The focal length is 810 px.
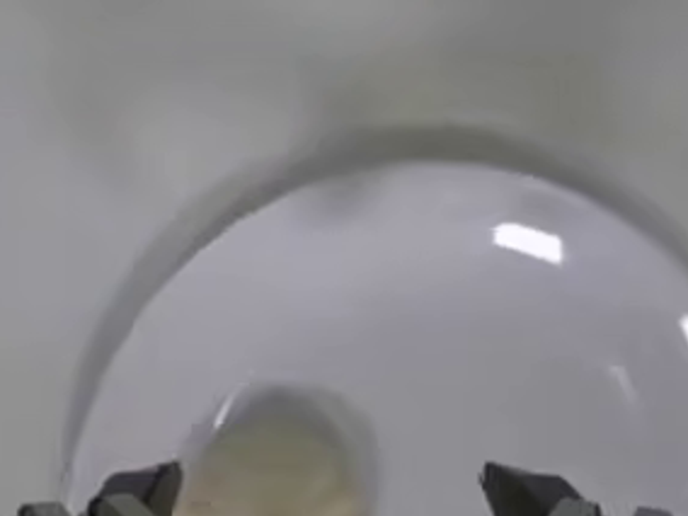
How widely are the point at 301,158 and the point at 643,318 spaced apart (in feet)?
0.550

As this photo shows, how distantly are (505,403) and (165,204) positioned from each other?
17.4cm

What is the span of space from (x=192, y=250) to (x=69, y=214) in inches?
2.21

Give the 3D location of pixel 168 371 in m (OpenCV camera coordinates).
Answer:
(-0.074, 0.048, 0.331)

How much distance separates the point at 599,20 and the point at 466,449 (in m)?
0.210

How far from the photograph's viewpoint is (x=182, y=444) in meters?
0.334

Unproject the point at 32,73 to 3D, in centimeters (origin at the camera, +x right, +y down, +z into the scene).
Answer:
(-13.9, -8.2, 35.3)

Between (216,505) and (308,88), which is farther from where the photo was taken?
(308,88)

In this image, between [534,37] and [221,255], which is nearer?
[221,255]

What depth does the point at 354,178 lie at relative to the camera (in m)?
0.347

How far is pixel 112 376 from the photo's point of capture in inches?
12.69

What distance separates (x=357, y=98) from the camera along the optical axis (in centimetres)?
37.1

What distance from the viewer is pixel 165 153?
35.6 centimetres

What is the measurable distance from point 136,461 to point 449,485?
0.136 m

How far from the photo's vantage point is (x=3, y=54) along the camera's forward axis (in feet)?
1.155

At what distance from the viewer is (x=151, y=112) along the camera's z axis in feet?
1.173

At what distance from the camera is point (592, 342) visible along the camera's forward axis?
0.365 meters

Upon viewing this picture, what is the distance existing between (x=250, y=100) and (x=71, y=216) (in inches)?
3.74

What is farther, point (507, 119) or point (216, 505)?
point (507, 119)

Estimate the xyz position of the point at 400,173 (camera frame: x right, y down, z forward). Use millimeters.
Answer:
(24, -36, 350)

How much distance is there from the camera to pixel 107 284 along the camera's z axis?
1.134ft
